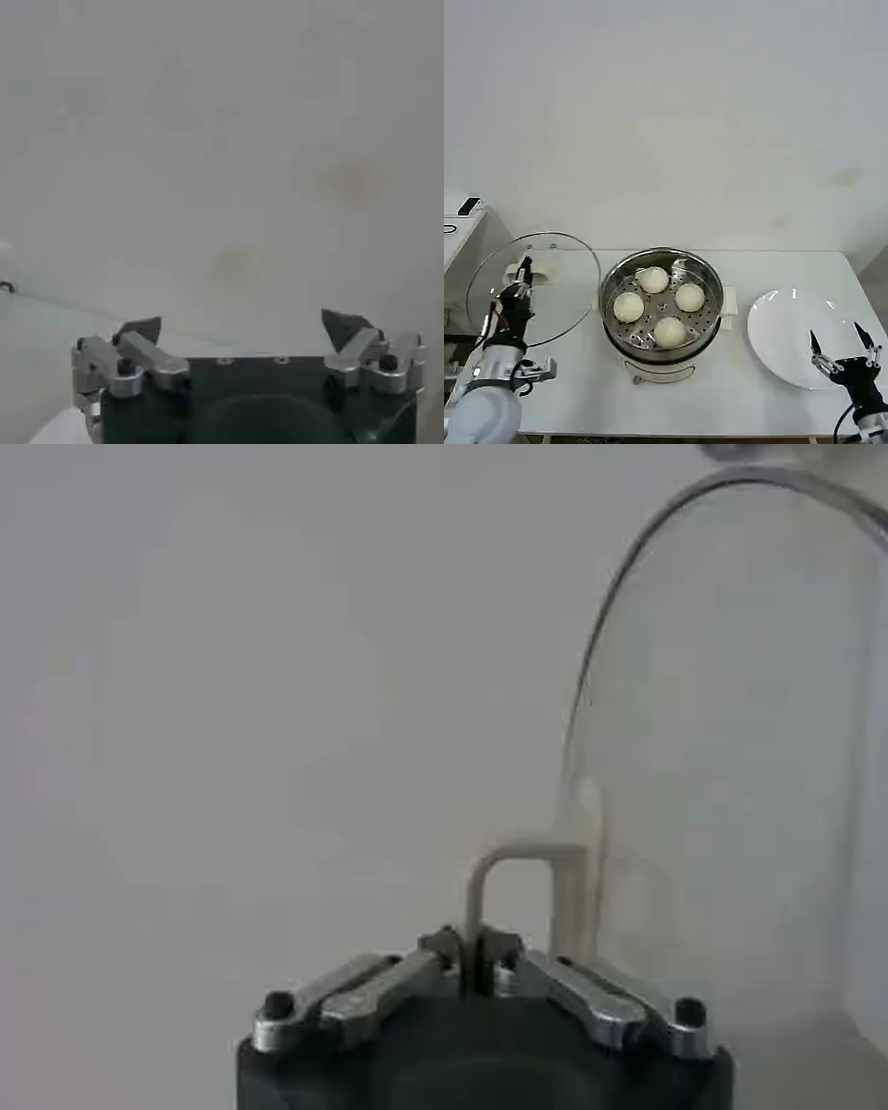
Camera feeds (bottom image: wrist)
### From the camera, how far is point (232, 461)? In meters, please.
0.550 m from the camera.

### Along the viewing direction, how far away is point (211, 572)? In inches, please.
Approximately 22.4 in.

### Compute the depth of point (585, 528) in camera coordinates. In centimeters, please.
The depth is 53.5 cm.

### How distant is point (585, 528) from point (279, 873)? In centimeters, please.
Best guess: 40.7 cm.

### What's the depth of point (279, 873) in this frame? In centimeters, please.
That's 57.2 cm.

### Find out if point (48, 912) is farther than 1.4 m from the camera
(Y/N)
N

